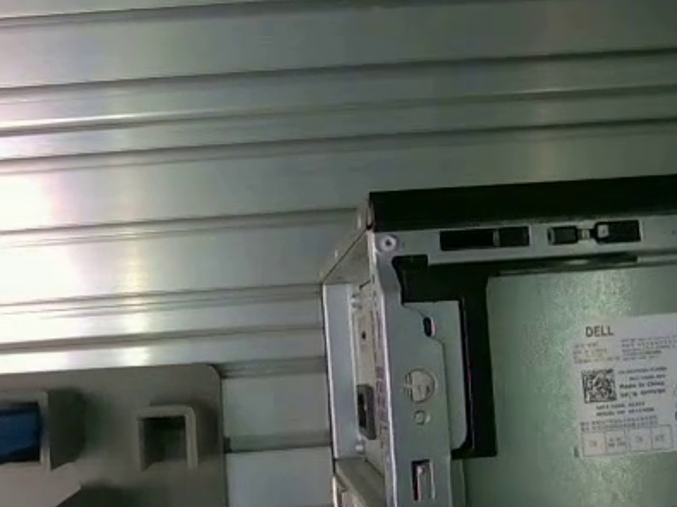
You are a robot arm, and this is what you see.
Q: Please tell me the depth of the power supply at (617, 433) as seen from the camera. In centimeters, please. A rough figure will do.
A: 21 cm
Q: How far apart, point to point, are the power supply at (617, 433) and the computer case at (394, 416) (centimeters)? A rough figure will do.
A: 7 cm
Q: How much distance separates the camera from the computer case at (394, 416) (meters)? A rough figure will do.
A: 0.19 m
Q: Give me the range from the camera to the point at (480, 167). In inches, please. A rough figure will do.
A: 15 in
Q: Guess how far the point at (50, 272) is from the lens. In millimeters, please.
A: 356 mm
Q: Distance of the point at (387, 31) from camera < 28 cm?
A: no
